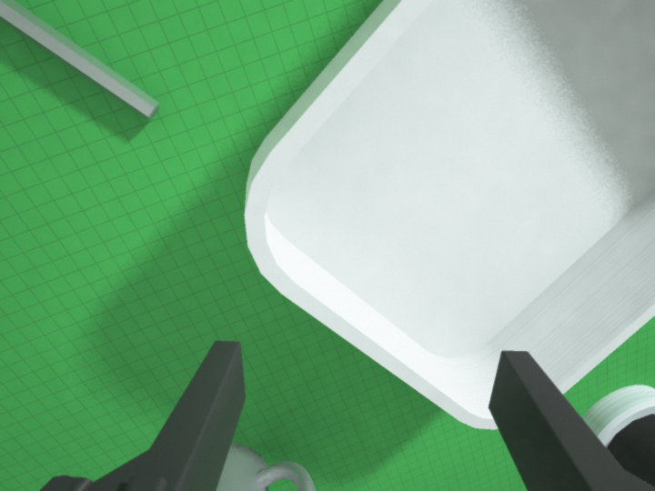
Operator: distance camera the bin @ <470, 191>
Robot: 0.213 m
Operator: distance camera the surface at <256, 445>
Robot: 0.256 m
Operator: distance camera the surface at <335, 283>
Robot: 0.206 m
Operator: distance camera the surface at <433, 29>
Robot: 0.178 m
